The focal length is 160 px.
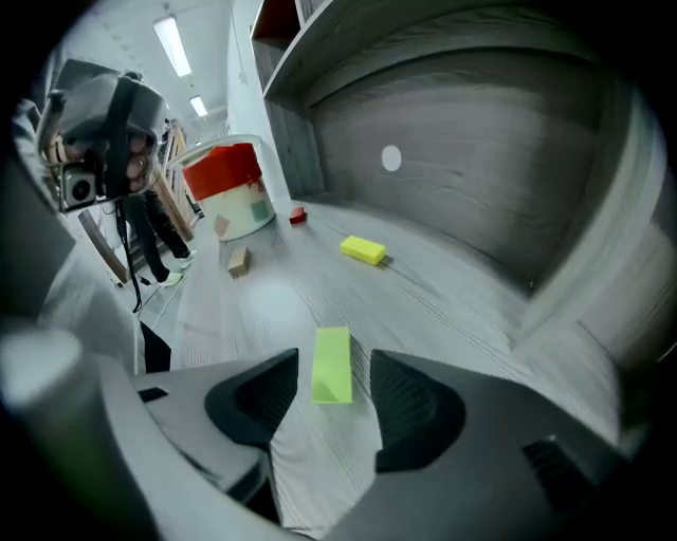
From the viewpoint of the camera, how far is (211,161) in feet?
0.751

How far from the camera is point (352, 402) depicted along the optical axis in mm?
101

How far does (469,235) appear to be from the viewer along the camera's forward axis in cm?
20.4

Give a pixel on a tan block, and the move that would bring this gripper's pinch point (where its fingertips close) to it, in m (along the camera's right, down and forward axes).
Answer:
(240, 262), offset (-0.157, -0.063, 0.135)

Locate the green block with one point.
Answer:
(332,364)

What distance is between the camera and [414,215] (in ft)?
0.932

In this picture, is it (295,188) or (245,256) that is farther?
(295,188)

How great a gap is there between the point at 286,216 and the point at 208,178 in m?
0.204

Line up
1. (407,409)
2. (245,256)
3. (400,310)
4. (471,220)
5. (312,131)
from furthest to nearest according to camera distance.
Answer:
1. (312,131)
2. (245,256)
3. (471,220)
4. (400,310)
5. (407,409)

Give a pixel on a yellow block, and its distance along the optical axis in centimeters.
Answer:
(364, 248), 21.7 centimeters

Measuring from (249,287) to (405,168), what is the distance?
1.077ft

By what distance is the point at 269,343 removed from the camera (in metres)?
0.147

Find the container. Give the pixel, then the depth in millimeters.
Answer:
[224,170], 254 millimeters

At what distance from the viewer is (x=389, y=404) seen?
0.070 m

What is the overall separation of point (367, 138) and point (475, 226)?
26.8cm

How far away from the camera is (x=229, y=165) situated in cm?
25.4

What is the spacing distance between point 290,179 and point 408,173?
37.4 centimetres

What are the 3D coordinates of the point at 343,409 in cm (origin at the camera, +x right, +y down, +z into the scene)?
(0.3, 10.7, 9.8)

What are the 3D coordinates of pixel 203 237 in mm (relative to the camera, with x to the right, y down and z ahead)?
(-434, -101, 416)

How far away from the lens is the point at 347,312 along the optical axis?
16.4 centimetres

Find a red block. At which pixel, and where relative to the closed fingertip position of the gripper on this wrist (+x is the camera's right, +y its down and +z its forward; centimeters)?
(298, 215), offset (-8.6, -17.7, 24.5)

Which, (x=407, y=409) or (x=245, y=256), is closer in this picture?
(x=407, y=409)
